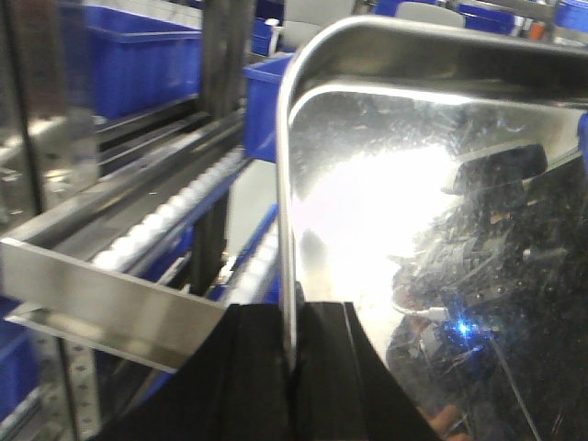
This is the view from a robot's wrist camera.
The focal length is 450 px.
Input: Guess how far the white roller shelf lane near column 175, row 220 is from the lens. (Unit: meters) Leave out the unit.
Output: 0.64
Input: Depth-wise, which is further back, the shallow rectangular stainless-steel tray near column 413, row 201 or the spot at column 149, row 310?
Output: spot at column 149, row 310
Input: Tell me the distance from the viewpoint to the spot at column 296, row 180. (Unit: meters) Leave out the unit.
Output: 0.19
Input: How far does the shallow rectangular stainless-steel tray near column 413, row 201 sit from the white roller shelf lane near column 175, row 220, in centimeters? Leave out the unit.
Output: 49
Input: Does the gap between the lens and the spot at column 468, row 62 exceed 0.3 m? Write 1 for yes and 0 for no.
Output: 0
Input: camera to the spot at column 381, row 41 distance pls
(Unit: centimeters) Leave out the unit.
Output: 18
